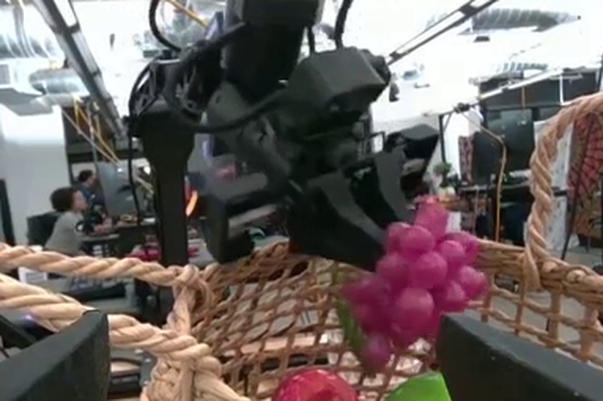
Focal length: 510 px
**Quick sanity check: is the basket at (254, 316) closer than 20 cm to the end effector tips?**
No

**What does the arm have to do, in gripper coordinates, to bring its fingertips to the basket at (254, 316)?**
Right: 0.5 cm / down: 13.8 cm / forward: 26.1 cm

